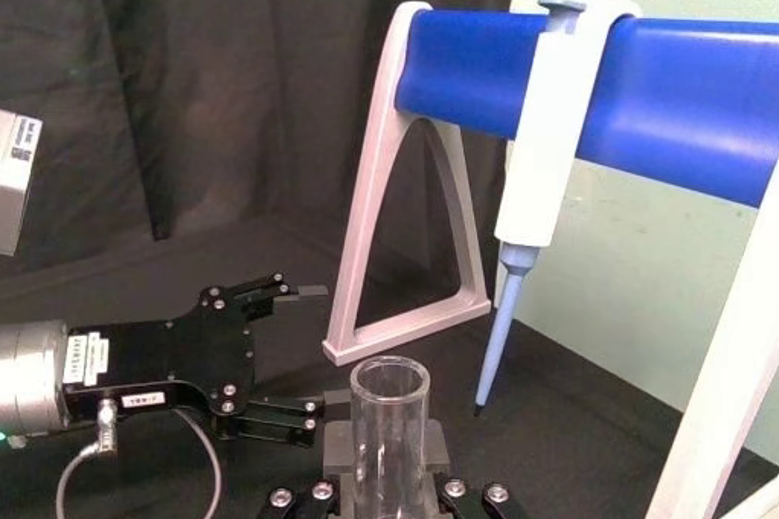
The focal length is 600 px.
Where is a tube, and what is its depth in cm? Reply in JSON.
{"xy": [391, 383], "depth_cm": 14.4}
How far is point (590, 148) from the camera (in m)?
0.30
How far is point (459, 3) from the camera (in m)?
0.76
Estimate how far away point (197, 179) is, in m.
0.77
